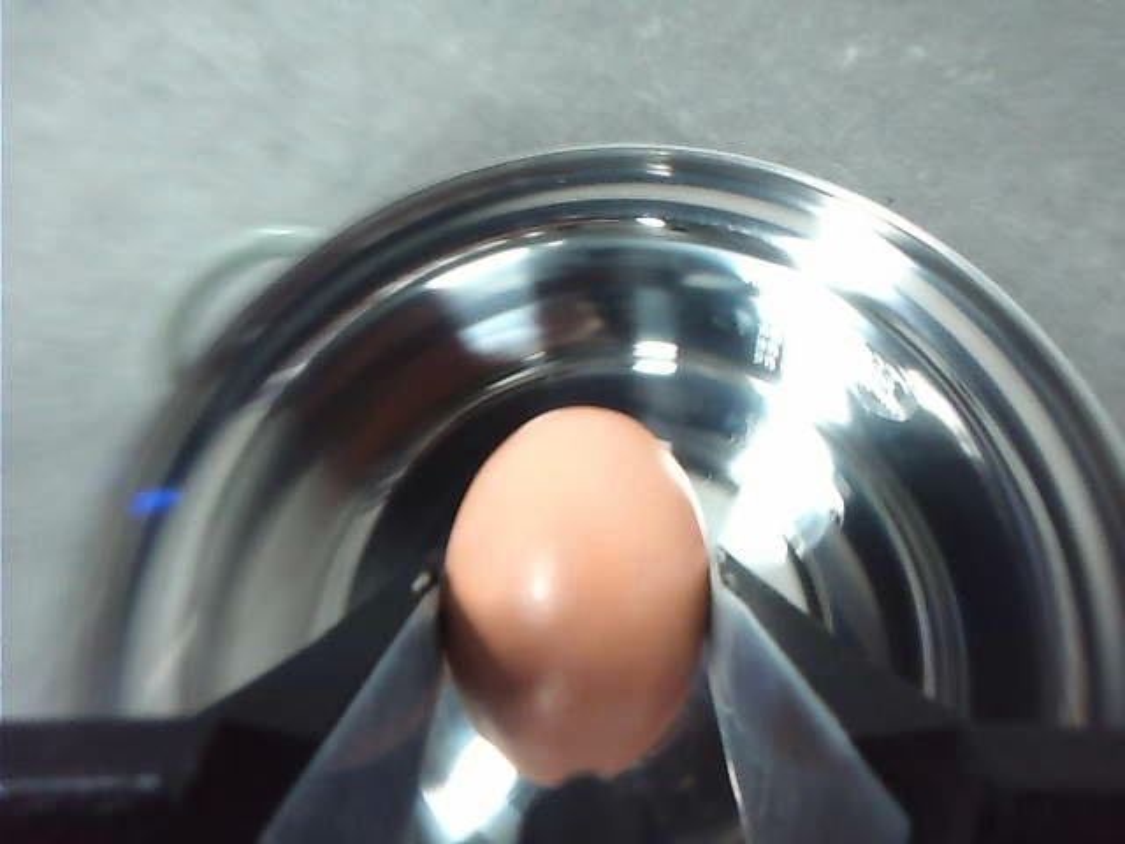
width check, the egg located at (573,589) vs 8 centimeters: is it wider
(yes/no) No.
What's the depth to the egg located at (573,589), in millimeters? 105 millimeters.
